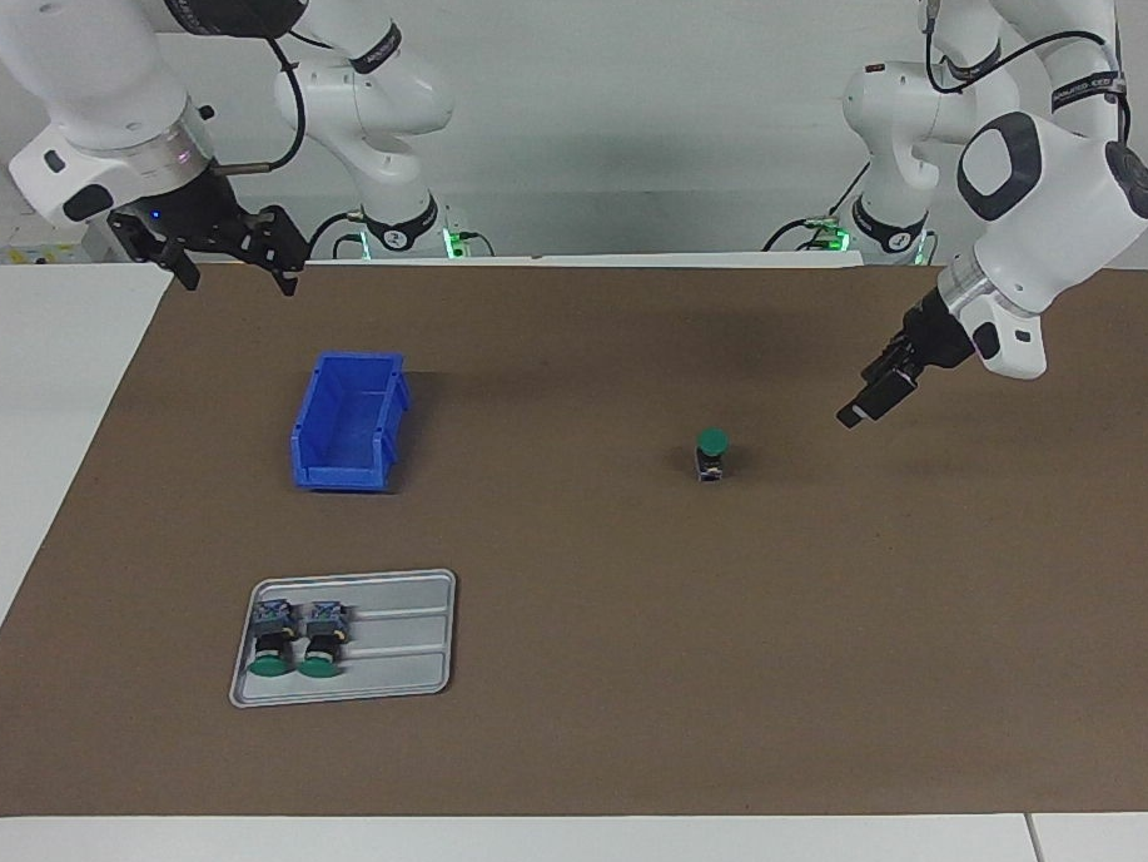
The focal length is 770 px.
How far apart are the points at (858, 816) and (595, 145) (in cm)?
147.1
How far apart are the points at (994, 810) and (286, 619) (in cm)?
78.7
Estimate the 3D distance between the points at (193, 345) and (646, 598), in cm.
77.0
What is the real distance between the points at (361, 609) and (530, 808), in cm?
29.8
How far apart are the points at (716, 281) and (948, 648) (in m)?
0.635
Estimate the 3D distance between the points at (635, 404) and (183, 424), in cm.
61.6
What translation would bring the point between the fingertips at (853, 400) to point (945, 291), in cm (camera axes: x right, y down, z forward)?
4.7, -9.9, -14.4
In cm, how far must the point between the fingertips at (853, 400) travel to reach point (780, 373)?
26.1
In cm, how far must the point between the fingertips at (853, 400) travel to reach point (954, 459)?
26.1
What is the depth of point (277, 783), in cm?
79.3
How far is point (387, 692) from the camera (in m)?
0.846
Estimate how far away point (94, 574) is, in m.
0.920
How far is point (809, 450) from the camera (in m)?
1.043
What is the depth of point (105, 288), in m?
1.196
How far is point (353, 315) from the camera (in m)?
1.172
